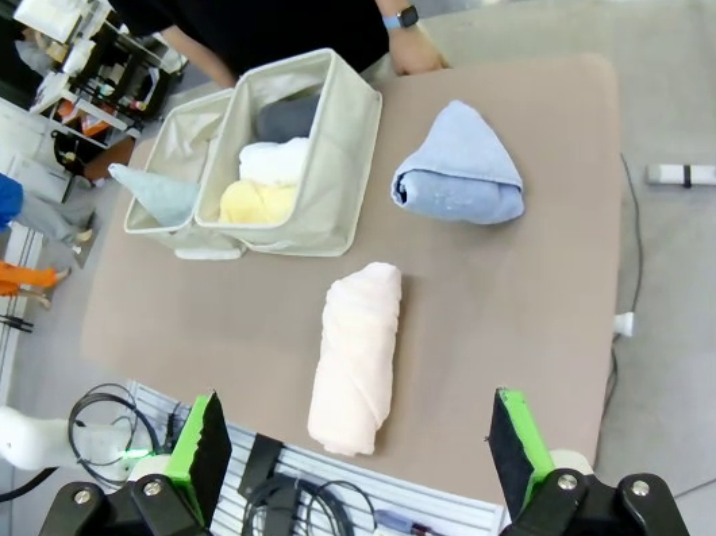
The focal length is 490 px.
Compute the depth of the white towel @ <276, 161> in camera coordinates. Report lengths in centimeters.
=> About 73.7 cm.
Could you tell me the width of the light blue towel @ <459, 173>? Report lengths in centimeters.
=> Roughly 14.0 cm.
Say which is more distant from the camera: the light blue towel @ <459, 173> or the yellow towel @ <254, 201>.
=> Probably the yellow towel.
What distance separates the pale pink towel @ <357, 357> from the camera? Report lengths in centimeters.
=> Maybe 58.0 cm.
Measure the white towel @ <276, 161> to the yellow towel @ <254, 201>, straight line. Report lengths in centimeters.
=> Best guess: 7.1 cm.
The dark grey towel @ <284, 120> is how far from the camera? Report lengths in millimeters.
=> Around 775 mm.
